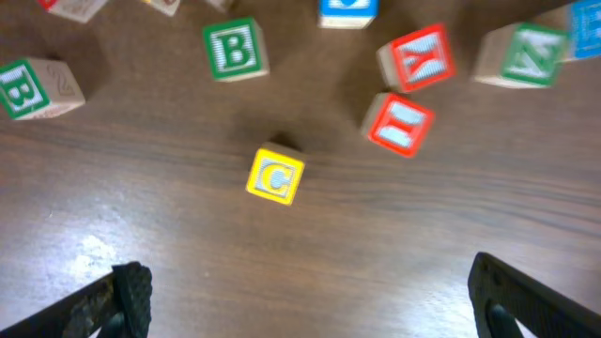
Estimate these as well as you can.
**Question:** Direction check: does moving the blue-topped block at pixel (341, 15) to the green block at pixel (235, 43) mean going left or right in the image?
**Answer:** left

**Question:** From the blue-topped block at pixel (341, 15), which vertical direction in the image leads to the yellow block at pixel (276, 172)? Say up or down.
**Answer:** down

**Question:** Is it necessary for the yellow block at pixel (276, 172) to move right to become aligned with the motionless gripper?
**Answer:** Yep.

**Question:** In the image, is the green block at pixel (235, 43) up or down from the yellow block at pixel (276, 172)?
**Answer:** up

